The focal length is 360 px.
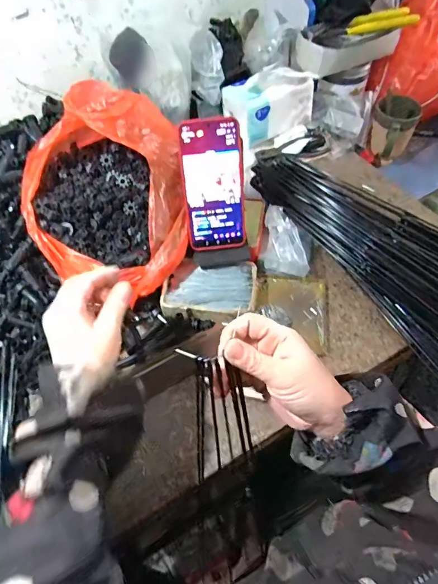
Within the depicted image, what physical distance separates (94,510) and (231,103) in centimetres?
64.7

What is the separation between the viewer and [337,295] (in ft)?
1.75

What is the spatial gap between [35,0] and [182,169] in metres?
0.37

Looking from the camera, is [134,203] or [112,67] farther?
[112,67]

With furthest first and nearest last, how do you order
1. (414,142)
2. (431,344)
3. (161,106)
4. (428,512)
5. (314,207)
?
(414,142), (161,106), (314,207), (431,344), (428,512)

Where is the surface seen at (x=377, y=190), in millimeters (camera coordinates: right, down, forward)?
(287, -183, 657)

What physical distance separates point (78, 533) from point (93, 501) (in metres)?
0.02

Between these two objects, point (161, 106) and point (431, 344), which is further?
point (161, 106)

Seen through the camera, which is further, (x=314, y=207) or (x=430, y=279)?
(x=314, y=207)

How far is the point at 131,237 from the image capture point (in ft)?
1.64

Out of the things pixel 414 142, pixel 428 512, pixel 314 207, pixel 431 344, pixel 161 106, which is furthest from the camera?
pixel 414 142

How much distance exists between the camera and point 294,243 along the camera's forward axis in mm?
518

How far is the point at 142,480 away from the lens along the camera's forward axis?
411mm

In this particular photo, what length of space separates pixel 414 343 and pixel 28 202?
1.772 feet

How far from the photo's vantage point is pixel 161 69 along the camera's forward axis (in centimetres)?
59.7

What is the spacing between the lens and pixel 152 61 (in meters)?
0.56

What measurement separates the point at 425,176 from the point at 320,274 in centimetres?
40.8

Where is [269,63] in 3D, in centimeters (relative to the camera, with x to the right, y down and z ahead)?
(9.6, -44.0, 69.7)

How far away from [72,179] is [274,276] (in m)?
0.33

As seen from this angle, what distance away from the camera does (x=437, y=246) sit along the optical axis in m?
0.53

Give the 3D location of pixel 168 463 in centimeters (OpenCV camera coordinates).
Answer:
(-5.8, 19.9, 42.2)

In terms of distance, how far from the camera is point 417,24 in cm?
67.3

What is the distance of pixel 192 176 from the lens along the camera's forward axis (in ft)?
1.52
